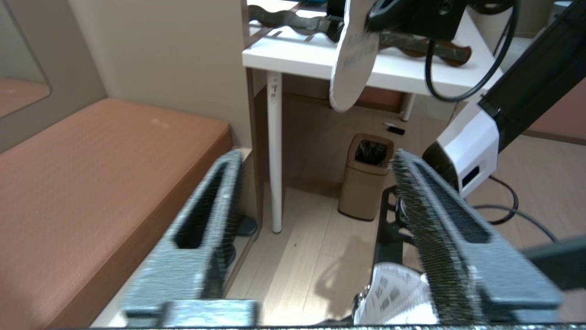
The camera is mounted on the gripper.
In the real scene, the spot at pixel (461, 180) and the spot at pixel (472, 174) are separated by 0.030 m, point to point.
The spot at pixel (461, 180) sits 0.447 m from the camera.
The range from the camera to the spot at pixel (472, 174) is 0.460 m.
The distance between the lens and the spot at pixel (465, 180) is 0.458 m.
